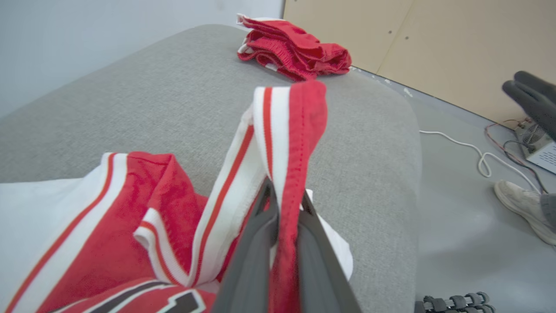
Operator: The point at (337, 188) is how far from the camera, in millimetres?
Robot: 240 mm.
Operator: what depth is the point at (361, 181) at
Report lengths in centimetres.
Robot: 25.6 cm.
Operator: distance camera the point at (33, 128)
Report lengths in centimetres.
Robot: 22.0 cm.
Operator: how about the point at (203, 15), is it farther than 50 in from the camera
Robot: No.
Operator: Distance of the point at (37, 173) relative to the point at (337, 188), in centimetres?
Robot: 28.8 cm.
